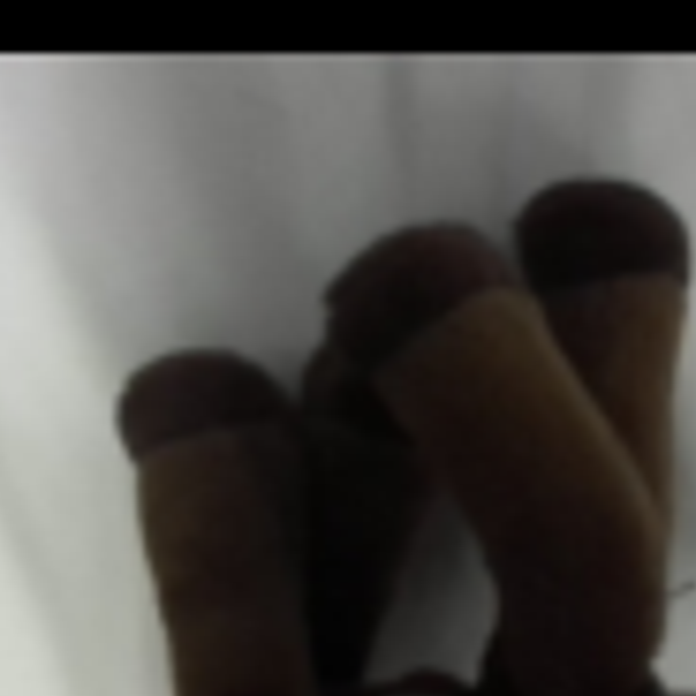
1. Find any legs. Give the pixel, then the depth in centimetres.
x=525, y=457, 11.5 cm
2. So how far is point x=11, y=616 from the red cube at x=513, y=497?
not in frame
3. point x=291, y=253 further than 40 cm from cam
Return a boolean.
false
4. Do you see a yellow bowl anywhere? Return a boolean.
false
